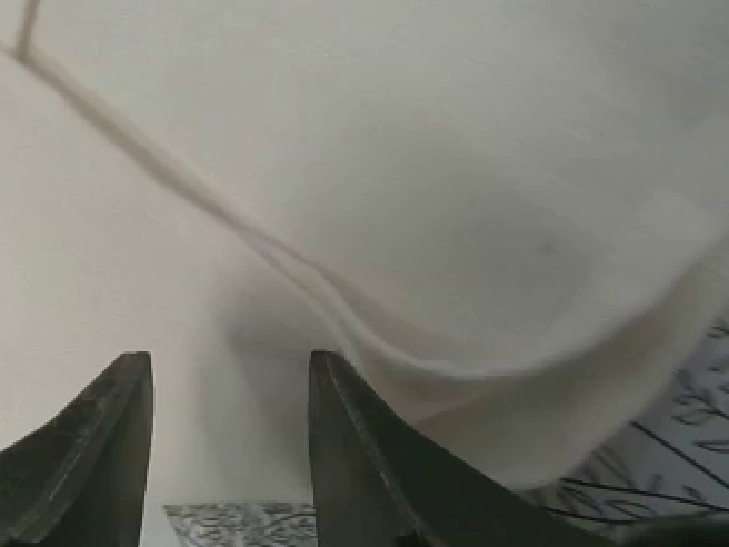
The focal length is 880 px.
With respect to the gripper tips, the lateral displacement of the cloth seen at <441, 52> is 32 mm right.
Along where the gripper points, the separation between its tips and the cloth seen at <441, 52> is 28 mm.
